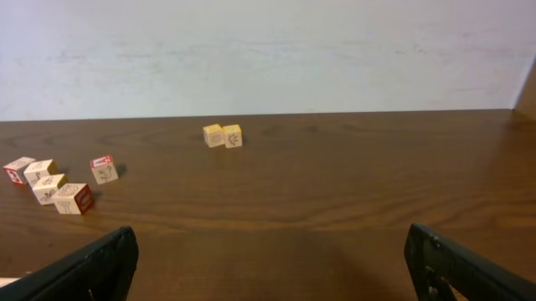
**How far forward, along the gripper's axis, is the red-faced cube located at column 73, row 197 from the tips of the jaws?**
~20.7 cm.

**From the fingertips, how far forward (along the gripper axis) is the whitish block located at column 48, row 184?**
~23.3 cm.

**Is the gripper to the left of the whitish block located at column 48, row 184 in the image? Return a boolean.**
False

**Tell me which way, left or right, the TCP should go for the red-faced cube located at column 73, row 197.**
Left.

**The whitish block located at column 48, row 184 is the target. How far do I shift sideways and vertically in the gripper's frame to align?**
29.1 cm to the left, then 12.1 cm down.

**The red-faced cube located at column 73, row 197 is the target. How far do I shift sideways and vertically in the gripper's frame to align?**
24.1 cm to the left, then 12.3 cm down.

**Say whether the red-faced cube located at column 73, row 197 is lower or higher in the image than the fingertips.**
Higher.

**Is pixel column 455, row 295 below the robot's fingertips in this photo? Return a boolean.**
True.

